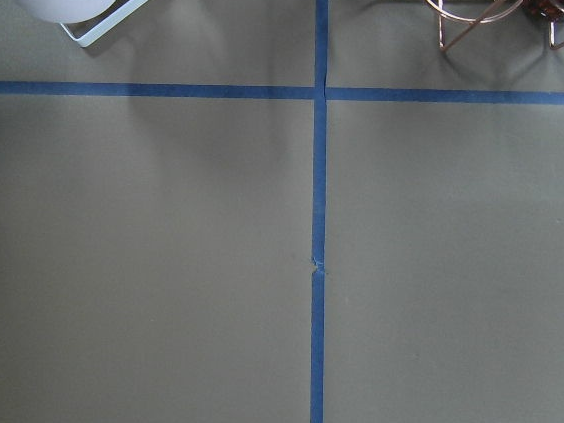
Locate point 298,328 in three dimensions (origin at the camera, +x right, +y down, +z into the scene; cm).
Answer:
(1.3, 9.1, 36.5)

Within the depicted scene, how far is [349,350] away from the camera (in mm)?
367

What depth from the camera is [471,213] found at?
0.368 metres

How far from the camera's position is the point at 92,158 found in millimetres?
358

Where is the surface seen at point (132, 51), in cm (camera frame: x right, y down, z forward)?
(-11.6, -12.4, 35.8)

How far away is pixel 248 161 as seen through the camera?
36.2cm

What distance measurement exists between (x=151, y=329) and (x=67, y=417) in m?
0.094

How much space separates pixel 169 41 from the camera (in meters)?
0.358

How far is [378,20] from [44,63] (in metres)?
0.262

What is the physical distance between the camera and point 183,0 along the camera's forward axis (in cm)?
35.8

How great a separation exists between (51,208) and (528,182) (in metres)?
0.374

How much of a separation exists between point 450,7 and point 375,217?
175 millimetres

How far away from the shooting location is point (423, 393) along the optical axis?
0.369 m

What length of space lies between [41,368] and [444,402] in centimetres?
31.5

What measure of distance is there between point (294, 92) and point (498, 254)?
20.5 centimetres

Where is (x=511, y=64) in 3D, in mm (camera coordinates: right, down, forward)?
(181, -116, 367)

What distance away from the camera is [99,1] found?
0.269 meters

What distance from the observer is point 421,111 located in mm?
366
